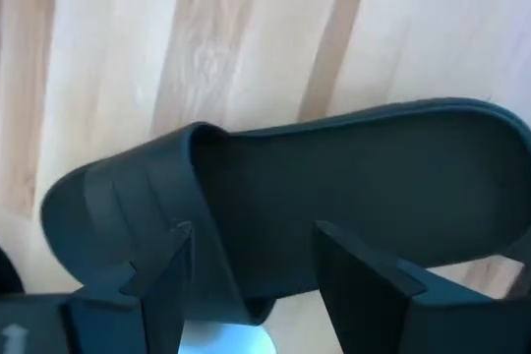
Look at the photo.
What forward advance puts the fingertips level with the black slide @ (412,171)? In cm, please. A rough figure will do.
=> 5
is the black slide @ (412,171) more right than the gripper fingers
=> yes
